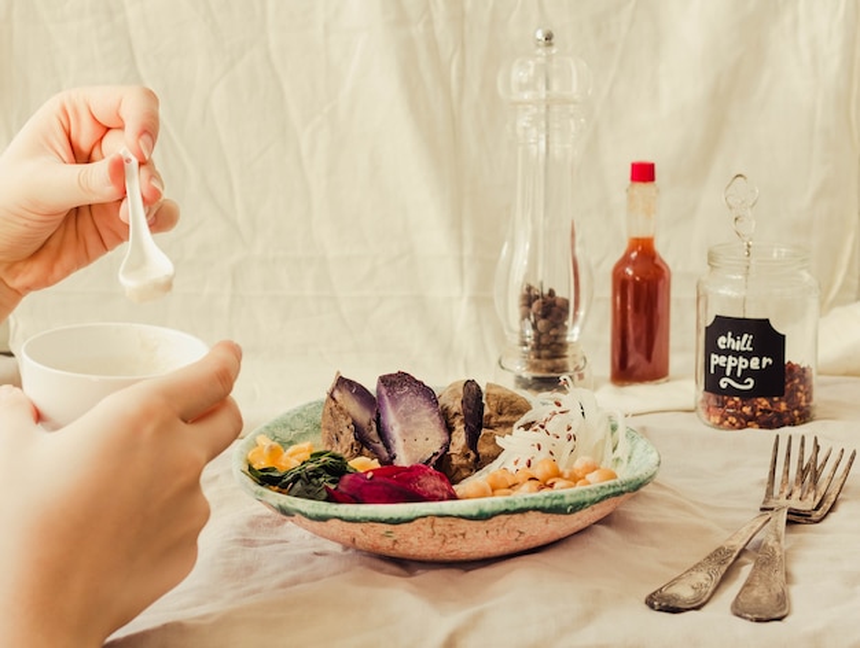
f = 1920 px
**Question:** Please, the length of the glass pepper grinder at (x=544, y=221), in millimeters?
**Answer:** About 259 mm.

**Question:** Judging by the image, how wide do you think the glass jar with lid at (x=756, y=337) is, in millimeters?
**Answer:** About 78 mm.

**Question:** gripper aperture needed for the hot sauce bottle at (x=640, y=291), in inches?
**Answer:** About 1.6 in.

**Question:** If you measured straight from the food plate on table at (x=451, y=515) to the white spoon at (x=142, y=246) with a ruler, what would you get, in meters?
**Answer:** About 0.213 m.

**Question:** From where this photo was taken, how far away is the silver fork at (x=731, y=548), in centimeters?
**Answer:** About 97.2 cm.

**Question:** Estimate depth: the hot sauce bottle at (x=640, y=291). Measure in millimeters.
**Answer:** About 1379 mm.

